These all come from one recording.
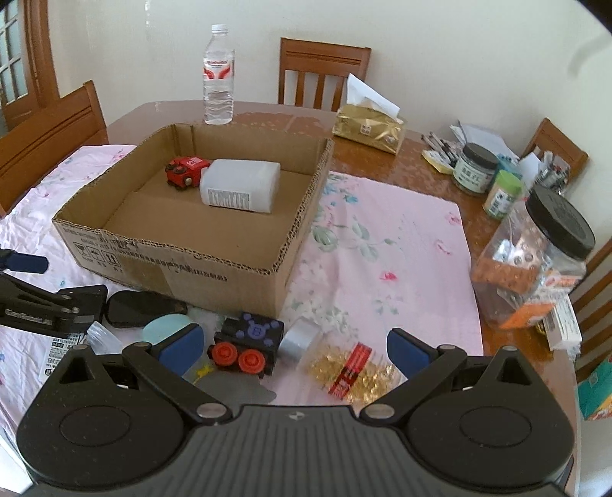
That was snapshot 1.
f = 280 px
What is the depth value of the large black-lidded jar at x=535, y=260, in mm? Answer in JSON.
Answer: {"value_mm": 200}
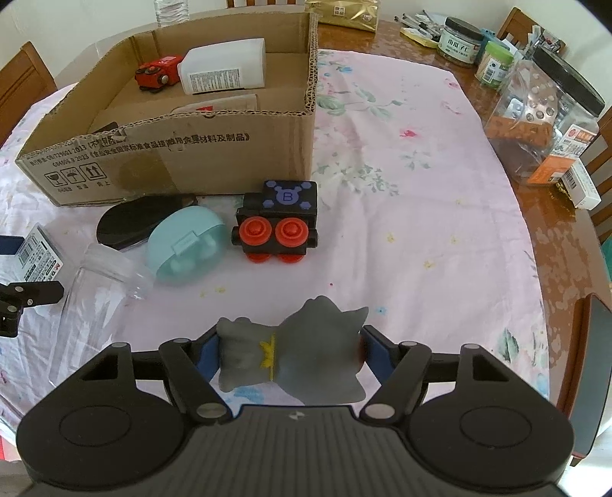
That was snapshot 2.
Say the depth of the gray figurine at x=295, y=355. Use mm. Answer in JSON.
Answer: {"value_mm": 118}
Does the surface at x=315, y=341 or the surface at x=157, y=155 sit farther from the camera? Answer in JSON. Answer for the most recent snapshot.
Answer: {"value": "surface at x=157, y=155"}
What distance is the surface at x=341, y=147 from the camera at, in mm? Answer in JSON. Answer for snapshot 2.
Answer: {"value_mm": 231}
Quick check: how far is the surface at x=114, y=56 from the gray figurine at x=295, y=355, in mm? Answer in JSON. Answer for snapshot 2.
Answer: {"value_mm": 389}
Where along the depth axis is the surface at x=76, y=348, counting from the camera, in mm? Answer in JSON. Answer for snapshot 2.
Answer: {"value_mm": 157}
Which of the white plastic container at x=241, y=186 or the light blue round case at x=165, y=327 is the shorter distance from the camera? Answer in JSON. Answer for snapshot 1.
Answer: {"value": "light blue round case"}
